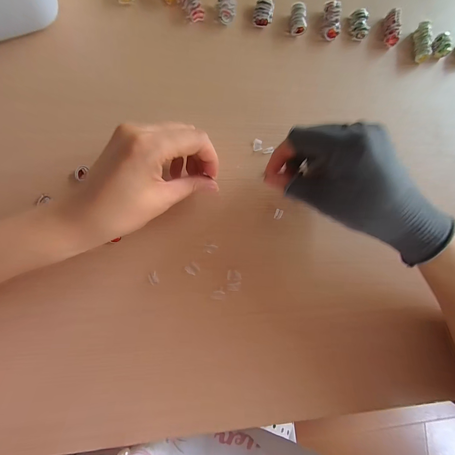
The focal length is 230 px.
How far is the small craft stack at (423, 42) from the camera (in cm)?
27.0
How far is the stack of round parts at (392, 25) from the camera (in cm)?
26.5
